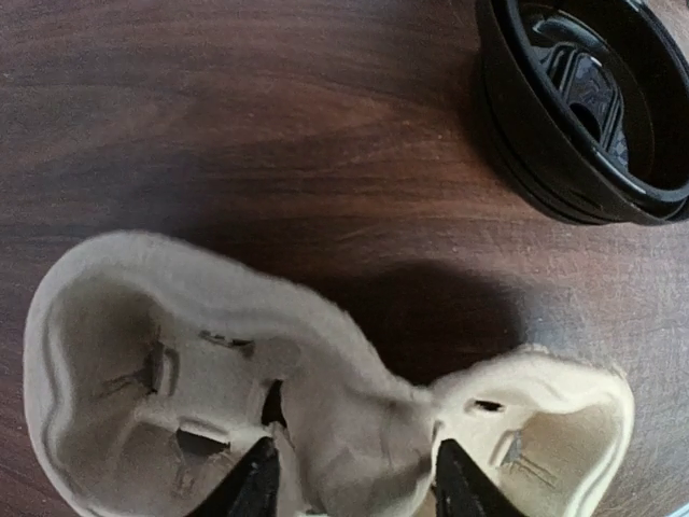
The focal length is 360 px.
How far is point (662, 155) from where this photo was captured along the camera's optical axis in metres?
0.081

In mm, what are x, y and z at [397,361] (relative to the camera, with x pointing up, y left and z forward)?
(-35, -17, 135)

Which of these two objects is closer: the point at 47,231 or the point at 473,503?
the point at 473,503

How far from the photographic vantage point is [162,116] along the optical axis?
0.114m

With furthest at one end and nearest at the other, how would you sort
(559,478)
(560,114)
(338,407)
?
1. (559,478)
2. (338,407)
3. (560,114)

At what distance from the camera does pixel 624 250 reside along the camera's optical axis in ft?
0.483

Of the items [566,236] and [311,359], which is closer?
[311,359]

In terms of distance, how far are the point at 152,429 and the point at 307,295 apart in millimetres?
99

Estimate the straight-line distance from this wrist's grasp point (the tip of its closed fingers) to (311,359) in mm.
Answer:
31

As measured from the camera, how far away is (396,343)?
13.4 centimetres

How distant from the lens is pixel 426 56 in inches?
4.92

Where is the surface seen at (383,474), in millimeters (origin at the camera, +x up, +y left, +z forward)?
(-57, -8, 90)

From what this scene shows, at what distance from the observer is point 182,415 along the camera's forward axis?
125mm

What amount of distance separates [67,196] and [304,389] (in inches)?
4.65

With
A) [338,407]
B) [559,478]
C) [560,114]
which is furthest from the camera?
[559,478]

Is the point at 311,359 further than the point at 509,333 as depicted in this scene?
No

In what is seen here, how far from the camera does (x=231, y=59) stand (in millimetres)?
115

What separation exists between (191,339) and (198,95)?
0.297 ft

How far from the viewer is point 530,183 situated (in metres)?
0.105

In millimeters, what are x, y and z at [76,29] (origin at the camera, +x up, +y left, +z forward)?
(105, 121, 102)

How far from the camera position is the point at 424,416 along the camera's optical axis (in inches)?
3.63

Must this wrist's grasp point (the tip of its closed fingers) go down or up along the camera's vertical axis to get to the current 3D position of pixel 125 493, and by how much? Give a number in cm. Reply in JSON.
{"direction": "down", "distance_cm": 2.3}

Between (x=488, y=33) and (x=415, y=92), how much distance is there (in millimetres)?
63

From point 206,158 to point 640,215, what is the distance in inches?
5.22

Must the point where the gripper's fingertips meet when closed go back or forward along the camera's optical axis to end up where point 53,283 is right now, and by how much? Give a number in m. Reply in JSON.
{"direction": "back", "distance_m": 0.021}

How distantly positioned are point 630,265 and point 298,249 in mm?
162

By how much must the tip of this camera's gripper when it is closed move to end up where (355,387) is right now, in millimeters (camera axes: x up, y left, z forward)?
(23, 1, -3)
